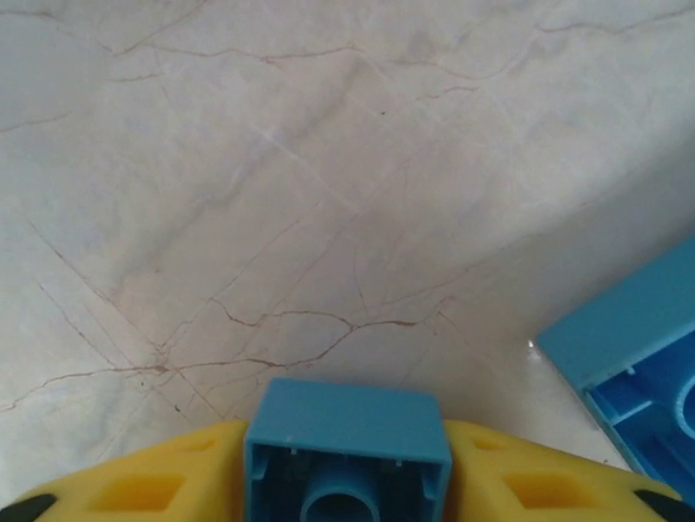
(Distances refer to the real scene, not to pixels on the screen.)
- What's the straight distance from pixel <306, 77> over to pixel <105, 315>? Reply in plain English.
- The vector from pixel <306, 77> to pixel <105, 315> has a length of 6 cm.
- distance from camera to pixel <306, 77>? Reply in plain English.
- The depth of pixel <306, 77> is 8 cm.
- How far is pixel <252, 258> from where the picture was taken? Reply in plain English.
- Looking through the camera, pixel <252, 258> is about 9 cm away.
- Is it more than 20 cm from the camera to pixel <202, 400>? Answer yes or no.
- No
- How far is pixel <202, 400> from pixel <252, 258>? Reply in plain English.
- Measured point to point, pixel <202, 400> and pixel <252, 258> are 3 cm apart.
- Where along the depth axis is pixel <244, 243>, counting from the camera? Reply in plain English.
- The scene depth at pixel <244, 243> is 9 cm.
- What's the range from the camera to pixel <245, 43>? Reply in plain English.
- In this image, the depth of pixel <245, 43> is roughly 8 cm.
